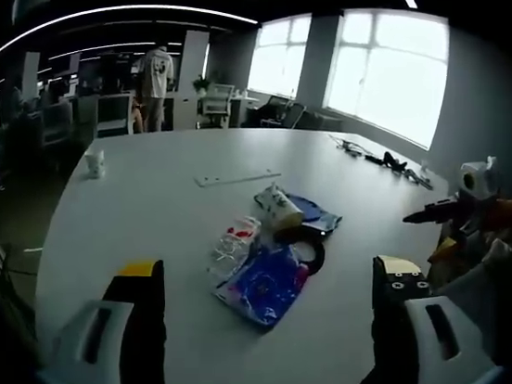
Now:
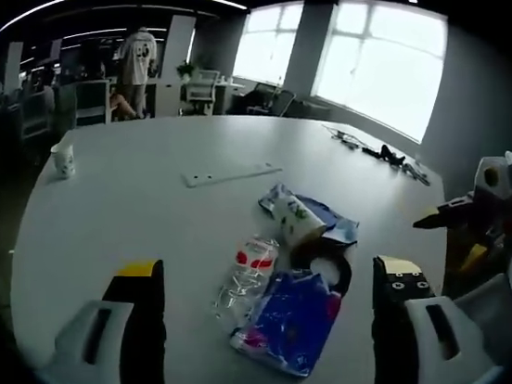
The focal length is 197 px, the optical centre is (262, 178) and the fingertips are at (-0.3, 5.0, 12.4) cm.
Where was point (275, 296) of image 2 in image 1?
[254, 264]
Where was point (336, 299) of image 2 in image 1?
[304, 270]
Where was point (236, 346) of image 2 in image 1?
[219, 295]
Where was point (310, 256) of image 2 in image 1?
[291, 239]
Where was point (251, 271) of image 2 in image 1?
[237, 241]
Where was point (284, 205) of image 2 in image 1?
[270, 197]
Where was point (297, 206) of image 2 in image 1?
[280, 198]
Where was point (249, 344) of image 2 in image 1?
[229, 294]
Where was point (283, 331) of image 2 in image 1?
[255, 286]
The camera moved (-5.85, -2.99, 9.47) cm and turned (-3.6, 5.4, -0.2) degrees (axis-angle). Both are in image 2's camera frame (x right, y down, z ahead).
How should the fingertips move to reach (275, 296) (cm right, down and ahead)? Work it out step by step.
Same point in image 1: (254, 264)
Lens distortion: too large to triangulate
Depth ≈ 21.9 cm
Right of the camera ≈ 1.6 cm
Down from the camera ≈ 15.1 cm
From the fingertips = (right, down, depth) - fingertips = (1.6, 15.1, 21.9) - (-0.3, 5.0, 12.4) = (1.9, 10.1, 9.5) cm
Would the fingertips close on that exact spot? no
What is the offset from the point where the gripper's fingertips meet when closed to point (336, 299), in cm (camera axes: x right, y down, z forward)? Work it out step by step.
Same point in image 1: (304, 270)
Lens distortion: too large to triangulate
Depth ≈ 21.9 cm
Right of the camera ≈ 10.1 cm
Down from the camera ≈ 16.6 cm
From the fingertips = (right, down, depth) - fingertips = (10.1, 16.6, 21.9) - (-0.3, 5.0, 12.4) = (10.4, 11.6, 9.5) cm
Would the fingertips close on that exact spot? no
